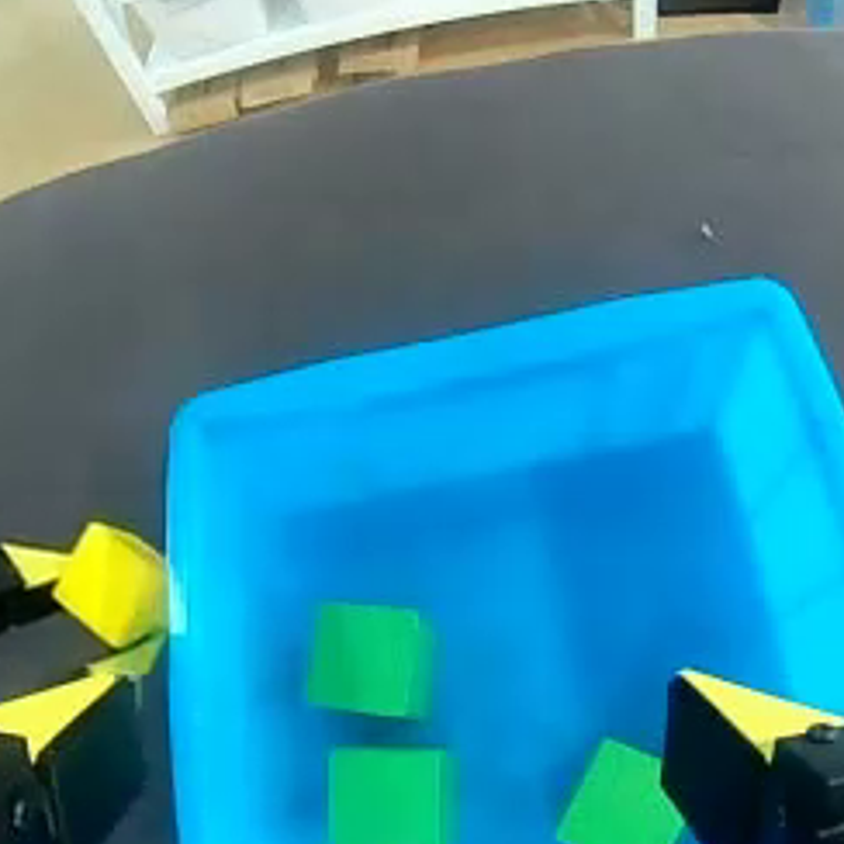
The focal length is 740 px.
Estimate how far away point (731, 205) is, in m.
0.272
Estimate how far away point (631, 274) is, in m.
0.267
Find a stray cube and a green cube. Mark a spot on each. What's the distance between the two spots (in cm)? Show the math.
Stray cube: pixel (371, 669), depth ~ 18.9 cm
Green cube: pixel (624, 818), depth ~ 15.8 cm
Gap in the image plane ~ 7.1 cm
Depth gap = 18.9 - 15.8 = 3.1 cm
Distance = sqrt(gap in the image plane**2 + depth gap**2) = sqrt(7.1**2 + 3.1**2) = 7.7 cm
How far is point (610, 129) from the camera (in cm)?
30.2
